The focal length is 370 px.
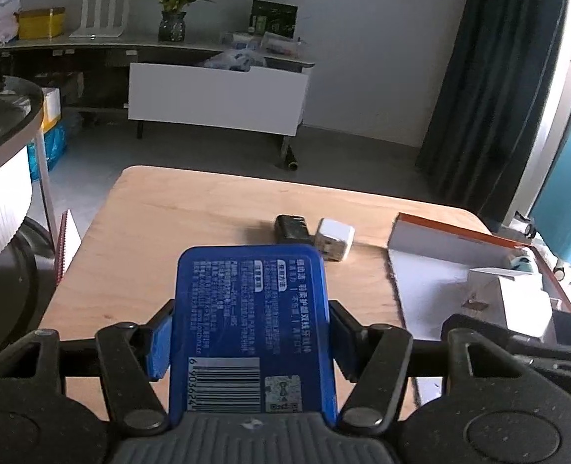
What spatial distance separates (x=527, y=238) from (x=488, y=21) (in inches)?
34.04

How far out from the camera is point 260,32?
1231mm

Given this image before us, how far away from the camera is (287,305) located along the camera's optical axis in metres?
0.124

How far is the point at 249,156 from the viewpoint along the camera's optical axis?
1.347 meters

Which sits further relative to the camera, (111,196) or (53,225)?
(53,225)

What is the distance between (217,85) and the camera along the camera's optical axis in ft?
3.381

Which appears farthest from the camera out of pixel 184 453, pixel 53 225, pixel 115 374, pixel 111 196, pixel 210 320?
pixel 53 225

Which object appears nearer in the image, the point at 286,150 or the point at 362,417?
the point at 362,417

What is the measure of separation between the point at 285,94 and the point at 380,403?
43.14 inches

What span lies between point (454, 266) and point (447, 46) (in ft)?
4.311

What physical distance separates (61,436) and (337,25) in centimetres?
150.1

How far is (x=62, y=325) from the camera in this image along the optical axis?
244 millimetres

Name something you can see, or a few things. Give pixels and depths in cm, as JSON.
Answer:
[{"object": "flat blue box", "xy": [251, 322], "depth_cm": 12.1}, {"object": "wooden table", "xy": [176, 232], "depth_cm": 36.1}]

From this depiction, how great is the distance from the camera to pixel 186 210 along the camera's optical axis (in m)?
0.396

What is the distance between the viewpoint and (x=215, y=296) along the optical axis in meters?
0.126

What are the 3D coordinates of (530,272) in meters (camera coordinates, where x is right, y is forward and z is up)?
(0.272, 0.349, -0.044)

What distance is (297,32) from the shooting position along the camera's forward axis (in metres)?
1.291

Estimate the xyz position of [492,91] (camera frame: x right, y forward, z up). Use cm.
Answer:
(71.9, 108.7, 47.8)
